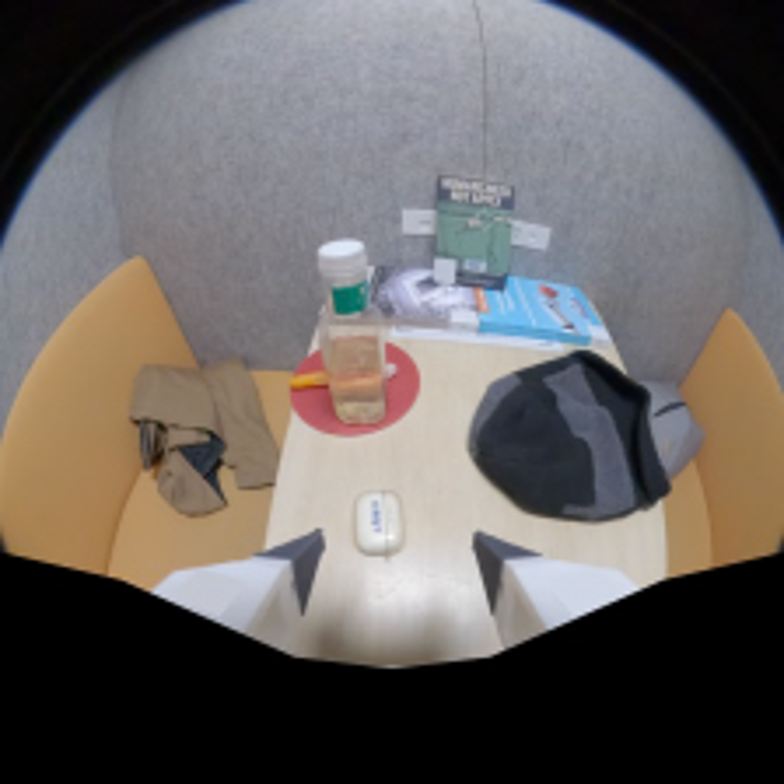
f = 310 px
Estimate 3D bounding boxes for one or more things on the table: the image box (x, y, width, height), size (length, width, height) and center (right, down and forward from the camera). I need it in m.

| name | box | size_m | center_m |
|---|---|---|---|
| white earbud case | [354, 490, 48, 66] | [0.058, 0.042, 0.025] | [-0.014, 0.126, 0.267] |
| black and gray cap | [469, 350, 199, 172] | [0.265, 0.231, 0.048] | [0.218, 0.043, 0.317] |

